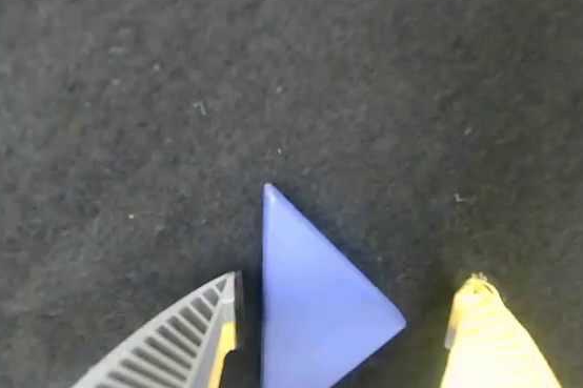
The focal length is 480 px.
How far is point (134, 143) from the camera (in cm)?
10.5
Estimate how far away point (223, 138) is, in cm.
10.6
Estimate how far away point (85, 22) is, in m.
0.10
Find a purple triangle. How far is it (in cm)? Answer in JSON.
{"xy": [309, 319], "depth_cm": 11.5}
